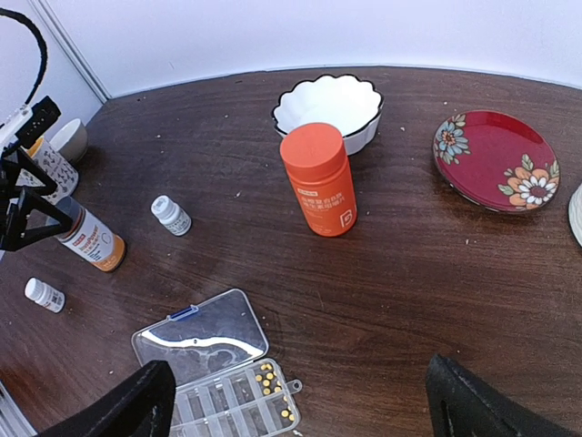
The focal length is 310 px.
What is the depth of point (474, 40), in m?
0.387
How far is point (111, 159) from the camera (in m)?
0.521
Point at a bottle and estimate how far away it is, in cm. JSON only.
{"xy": [314, 155], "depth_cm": 23.1}
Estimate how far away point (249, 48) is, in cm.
53.4
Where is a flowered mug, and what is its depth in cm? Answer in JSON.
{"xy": [49, 159], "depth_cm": 44.0}
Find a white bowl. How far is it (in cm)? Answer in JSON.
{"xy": [344, 102], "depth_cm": 39.7}
